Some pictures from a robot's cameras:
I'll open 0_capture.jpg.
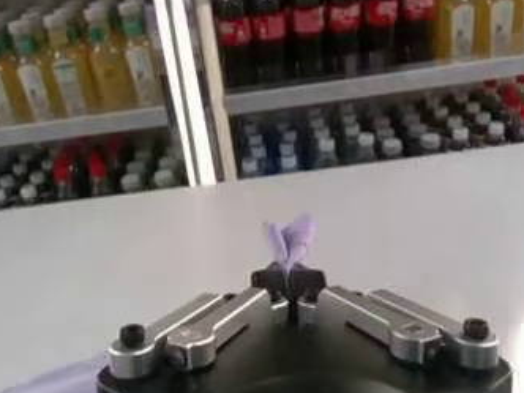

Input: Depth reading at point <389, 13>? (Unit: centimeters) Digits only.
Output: 95.7
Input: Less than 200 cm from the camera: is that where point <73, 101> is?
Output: Yes
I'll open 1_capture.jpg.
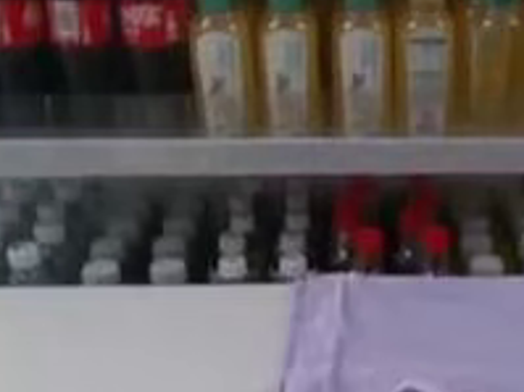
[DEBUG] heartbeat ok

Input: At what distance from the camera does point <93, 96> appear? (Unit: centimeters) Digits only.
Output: 96.0
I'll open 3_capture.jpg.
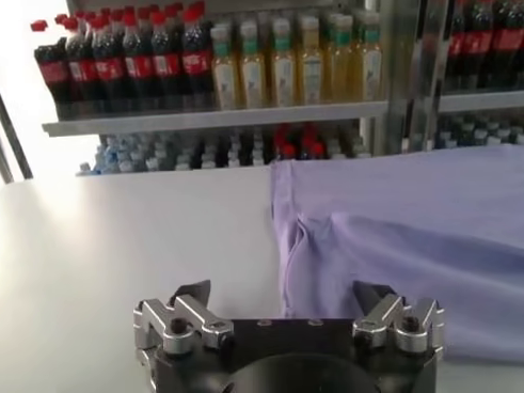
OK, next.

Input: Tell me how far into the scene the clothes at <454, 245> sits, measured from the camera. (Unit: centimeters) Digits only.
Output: 26.1
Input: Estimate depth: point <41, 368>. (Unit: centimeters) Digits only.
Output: 19.4
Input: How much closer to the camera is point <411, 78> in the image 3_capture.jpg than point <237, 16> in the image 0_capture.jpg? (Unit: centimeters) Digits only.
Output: 18.3
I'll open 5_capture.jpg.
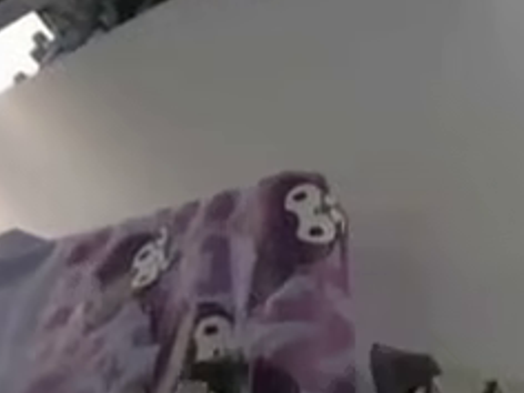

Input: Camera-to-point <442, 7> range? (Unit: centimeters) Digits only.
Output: 34.7
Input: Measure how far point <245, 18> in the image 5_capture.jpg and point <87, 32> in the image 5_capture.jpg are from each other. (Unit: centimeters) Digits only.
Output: 87.6
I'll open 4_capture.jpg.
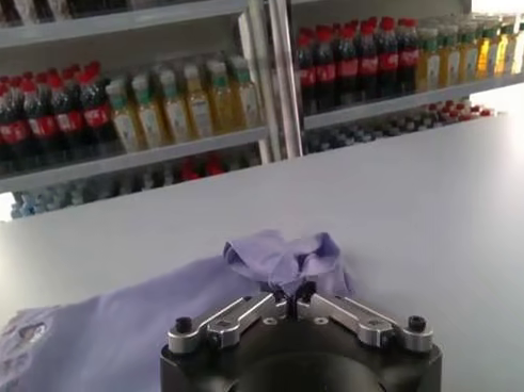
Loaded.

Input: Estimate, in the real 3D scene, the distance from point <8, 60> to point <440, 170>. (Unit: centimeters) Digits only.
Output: 136.3
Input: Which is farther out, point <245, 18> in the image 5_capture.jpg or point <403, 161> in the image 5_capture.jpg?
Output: point <245, 18> in the image 5_capture.jpg
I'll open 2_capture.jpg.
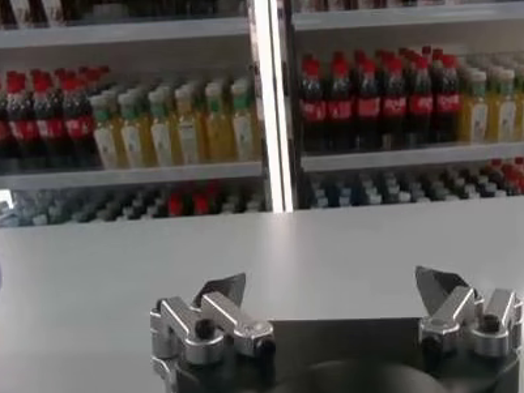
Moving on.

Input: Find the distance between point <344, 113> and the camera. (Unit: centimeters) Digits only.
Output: 110.5
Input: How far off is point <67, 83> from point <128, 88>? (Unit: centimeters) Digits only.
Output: 15.1
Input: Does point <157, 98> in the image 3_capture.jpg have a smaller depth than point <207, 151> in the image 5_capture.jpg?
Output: No
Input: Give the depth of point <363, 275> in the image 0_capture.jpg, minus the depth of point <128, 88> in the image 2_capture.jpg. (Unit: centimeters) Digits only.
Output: -88.9
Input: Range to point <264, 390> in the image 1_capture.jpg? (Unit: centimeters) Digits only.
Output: 33.9
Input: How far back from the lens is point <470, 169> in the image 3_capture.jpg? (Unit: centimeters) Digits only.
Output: 37.2
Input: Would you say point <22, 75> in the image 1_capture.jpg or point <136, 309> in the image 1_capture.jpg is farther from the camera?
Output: point <22, 75> in the image 1_capture.jpg
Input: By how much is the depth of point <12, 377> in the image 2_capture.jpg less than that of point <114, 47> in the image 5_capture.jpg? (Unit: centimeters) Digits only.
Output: 17.7
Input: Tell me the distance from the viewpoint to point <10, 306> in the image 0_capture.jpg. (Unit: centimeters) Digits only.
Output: 38.6
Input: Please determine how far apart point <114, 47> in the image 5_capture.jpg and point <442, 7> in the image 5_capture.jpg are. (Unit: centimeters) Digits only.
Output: 28.2
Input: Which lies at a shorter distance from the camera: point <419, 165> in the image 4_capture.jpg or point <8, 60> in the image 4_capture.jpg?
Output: point <419, 165> in the image 4_capture.jpg
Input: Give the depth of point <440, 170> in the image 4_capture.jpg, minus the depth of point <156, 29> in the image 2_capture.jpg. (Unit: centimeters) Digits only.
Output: -60.7
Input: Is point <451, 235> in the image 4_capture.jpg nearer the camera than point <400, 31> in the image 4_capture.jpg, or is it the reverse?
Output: point <451, 235> in the image 4_capture.jpg
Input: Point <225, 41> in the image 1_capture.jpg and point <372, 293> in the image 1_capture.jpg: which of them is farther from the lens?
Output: point <225, 41> in the image 1_capture.jpg
